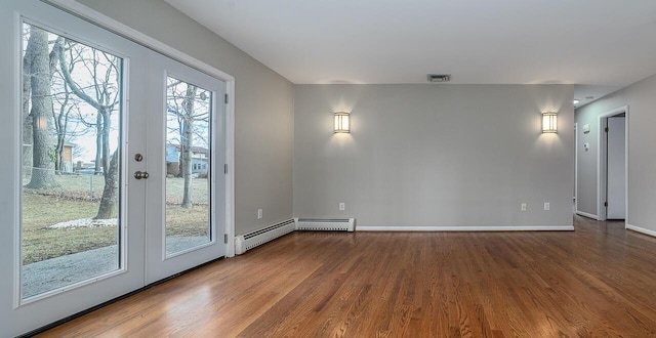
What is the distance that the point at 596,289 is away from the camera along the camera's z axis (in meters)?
2.57

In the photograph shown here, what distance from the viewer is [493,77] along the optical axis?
488 cm

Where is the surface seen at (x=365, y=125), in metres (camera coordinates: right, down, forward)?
(0.61, -0.71, 5.37)

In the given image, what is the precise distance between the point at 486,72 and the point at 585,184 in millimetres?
4212

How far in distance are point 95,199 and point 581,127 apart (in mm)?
8452

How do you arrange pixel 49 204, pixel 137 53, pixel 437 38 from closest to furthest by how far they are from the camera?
1. pixel 49 204
2. pixel 137 53
3. pixel 437 38

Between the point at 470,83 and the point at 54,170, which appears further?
the point at 470,83

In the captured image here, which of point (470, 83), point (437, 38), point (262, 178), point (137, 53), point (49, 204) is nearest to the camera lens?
point (49, 204)

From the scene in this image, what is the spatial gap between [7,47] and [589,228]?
7.12 meters

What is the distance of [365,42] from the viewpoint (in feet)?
11.8

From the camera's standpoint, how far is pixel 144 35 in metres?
2.49

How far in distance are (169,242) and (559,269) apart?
353 centimetres

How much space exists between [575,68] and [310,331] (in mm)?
4761

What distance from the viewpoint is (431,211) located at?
17.4 feet

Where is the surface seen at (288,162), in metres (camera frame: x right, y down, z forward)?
(-0.62, -0.11, 5.22)

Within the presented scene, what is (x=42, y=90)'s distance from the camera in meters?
1.87

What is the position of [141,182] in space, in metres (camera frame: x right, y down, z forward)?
(-1.40, 0.10, 2.50)

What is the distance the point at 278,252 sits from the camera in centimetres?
384

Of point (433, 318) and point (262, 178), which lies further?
point (262, 178)

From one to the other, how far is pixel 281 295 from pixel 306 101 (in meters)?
3.58

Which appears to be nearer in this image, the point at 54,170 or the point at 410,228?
the point at 54,170

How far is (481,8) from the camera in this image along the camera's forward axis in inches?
111

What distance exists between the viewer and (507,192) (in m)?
5.25
